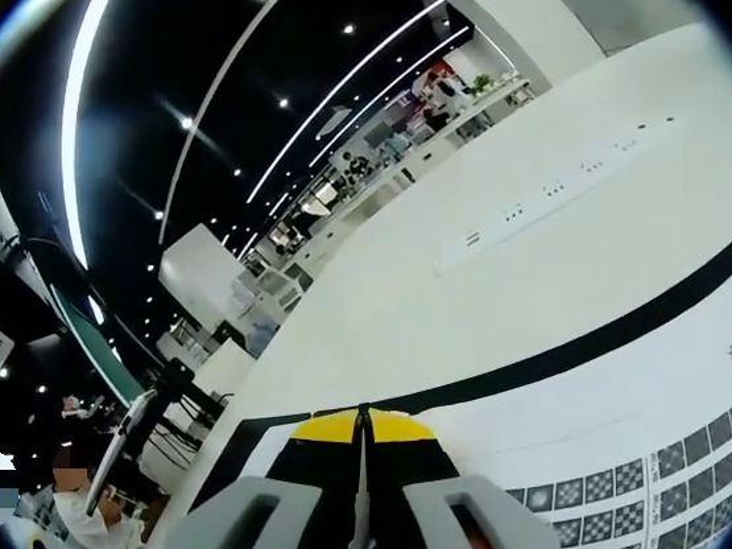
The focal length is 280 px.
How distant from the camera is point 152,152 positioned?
2.333 m

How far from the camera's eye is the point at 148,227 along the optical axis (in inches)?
126.43

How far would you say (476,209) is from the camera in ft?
0.902

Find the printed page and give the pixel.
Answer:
[639, 478]

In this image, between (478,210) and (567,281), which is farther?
(478,210)

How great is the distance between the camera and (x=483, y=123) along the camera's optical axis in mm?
3517

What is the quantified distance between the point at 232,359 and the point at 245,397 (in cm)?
156.6

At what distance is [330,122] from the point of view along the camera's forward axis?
541.1 cm

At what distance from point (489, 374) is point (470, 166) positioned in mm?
430

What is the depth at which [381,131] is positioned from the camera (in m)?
5.065

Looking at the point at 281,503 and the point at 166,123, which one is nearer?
the point at 281,503

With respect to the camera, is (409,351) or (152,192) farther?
(152,192)

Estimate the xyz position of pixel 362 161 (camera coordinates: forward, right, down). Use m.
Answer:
(5.277, -0.069, -2.262)

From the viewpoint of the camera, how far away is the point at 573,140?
20.9cm

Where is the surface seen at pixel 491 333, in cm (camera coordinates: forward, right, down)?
(13.1, 6.4, 2.9)

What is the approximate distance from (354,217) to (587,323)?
8.672 ft

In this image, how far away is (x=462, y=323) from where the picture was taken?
0.511 feet

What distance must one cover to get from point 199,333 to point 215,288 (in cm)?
109.2
